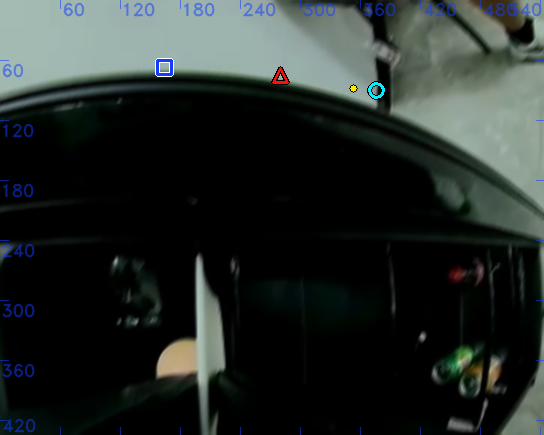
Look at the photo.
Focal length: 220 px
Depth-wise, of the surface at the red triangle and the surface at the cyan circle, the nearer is the surface at the red triangle.
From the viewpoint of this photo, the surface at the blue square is 560 millimetres away.
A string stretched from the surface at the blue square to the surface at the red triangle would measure 371 millimetres.
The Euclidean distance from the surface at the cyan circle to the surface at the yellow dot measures 152 millimetres.
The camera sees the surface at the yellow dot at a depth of 896 millimetres.
